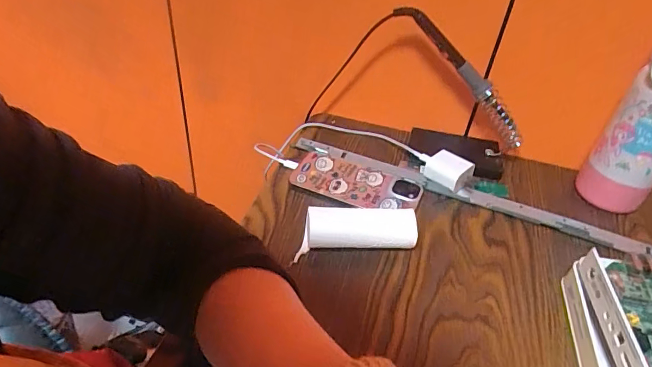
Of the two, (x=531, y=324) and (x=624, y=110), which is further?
(x=624, y=110)

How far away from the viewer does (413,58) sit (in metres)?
0.505

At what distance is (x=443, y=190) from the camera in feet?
1.589

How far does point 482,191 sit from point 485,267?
103mm

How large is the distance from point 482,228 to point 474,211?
0.026m

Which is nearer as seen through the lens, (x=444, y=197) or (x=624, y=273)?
(x=624, y=273)

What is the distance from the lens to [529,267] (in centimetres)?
42.8

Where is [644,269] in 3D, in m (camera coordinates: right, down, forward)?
(0.273, 0.074, 0.371)

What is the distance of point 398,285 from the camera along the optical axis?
0.400m

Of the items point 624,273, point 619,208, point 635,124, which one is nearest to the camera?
point 624,273

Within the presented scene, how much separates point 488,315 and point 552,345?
5.5 cm

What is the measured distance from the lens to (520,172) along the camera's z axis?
1.738ft

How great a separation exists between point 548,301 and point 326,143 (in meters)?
0.304

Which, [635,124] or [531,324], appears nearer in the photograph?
[531,324]

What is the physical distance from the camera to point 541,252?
1.449 feet

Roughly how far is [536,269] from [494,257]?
0.042 meters

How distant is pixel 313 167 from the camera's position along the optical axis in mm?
508

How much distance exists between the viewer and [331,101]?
562 millimetres

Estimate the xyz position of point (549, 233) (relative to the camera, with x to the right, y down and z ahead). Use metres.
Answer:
(0.237, 0.053, 0.458)

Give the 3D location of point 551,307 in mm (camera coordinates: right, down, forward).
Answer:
(205, 112, 393)

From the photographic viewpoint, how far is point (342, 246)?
42.1cm

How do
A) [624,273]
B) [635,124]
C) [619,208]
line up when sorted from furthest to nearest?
[619,208] > [635,124] > [624,273]

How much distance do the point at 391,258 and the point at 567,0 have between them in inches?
15.94
